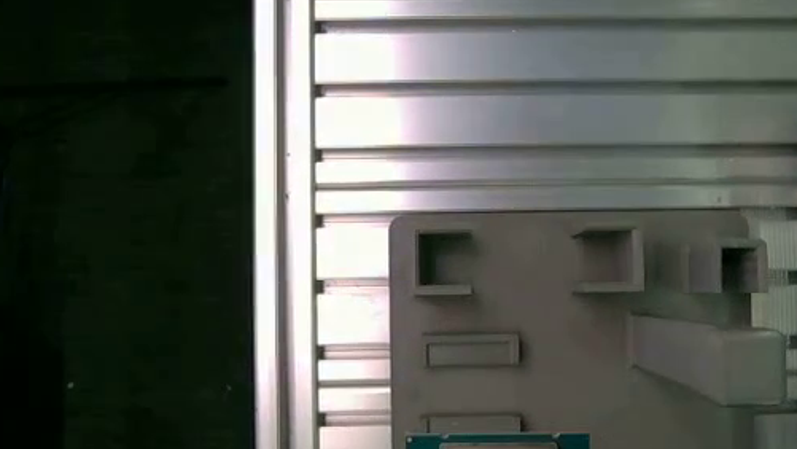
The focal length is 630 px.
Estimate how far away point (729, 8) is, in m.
0.39
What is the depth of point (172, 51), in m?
1.21
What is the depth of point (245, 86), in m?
1.22
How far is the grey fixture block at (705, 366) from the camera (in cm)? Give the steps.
Physical size ≈ 2.8 cm
Endpoints: (703, 393), (710, 325)
Size in the image = √((710 - 703)² + (393 - 325)²) = 68 px
Distance from the camera = focal length · physical size / size in the image = 630 · 2.8 / 68 = 25.9 cm
